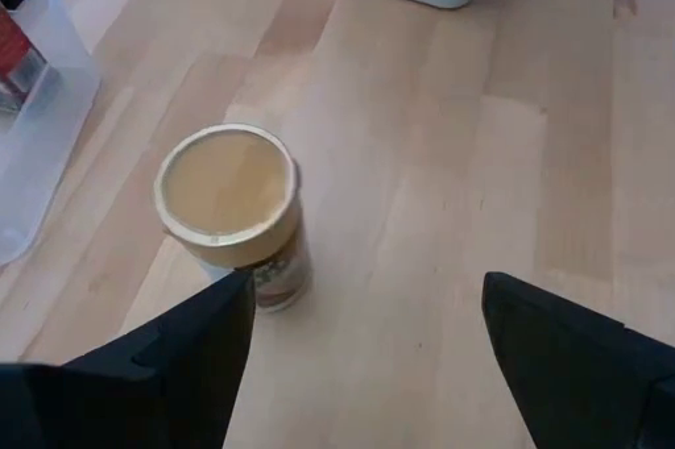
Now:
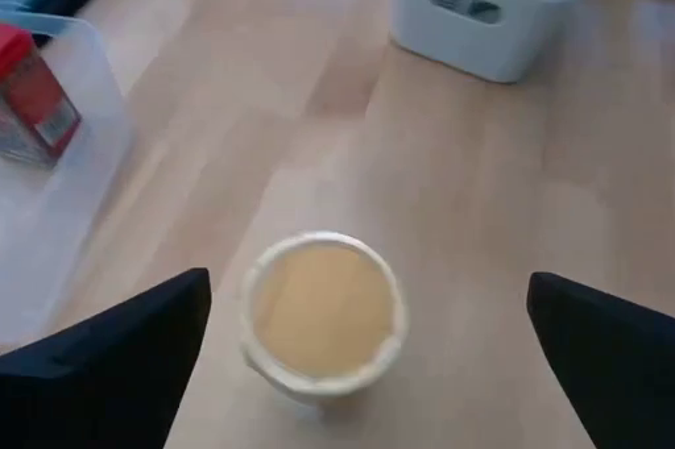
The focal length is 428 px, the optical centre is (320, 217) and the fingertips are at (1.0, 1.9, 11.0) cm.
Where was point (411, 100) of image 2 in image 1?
[362, 32]
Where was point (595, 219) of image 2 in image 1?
[531, 133]
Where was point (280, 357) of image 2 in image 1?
[187, 222]
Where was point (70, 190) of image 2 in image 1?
[44, 134]
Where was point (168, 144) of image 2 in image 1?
[132, 90]
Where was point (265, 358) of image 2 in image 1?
[174, 222]
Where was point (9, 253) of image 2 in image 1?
out of view
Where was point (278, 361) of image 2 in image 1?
[183, 223]
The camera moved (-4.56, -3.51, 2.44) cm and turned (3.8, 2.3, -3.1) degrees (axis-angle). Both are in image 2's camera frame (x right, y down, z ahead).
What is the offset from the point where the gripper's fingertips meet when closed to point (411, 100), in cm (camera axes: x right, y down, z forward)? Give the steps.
In image 1: (362, 32)
Lens distortion: small
Corrected for the turn = (362, 32) rotated by (-3.8, -2.3, 3.1) degrees = (353, 67)
Disparity in x = 353 - 411 = -58 px
Pixels from centre = 353 - 320 = 33 px
Depth = (focal length * move right - pixels from centre * move ahead) / disparity = (428 * (-4.56) - 33 * 2.44) / (-58) = (-1951.68 - 80.52) / (-58) = -2032.2 / (-58) = 35.0 cm
Right of the camera = (x - centre x) * depth / focal length = (411 - 320) * 35.0 / 428 = 7.4 cm
Down from the camera = (y - centre y) * depth / focal length = (100 - 217) * 35.0 / 428 = -9.6 cm
Offset = (right, down, depth) - fingertips = (7.4, -9.6, 35.0) - (1.0, 1.9, 11.0) = (6.4, -11.5, 24.0) cm
Between the fingers? no
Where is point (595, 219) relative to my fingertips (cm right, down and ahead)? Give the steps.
In image 1: (531, 133)
Lens distortion: small
Corrected for the turn = (531, 133) rotated by (-3.8, -2.3, 3.1) degrees = (511, 174)
Disparity in x = 511 - 595 = -84 px
Pixels from centre = 511 - 320 = 191 px
Depth = (focal length * move right - pixels from centre * move ahead) / disparity = (428 * (-4.56) - 191 * 2.44) / (-84) = (-1951.68 - 466.04) / (-84) = -2417.72 / (-84) = 28.8 cm
Right of the camera ≈ 18.7 cm
Down from the camera ≈ 0.1 cm
Offset = (right, down, depth) - fingertips = (18.7, 0.1, 28.8) - (1.0, 1.9, 11.0) = (17.7, -1.8, 17.8) cm
Between the fingers? no
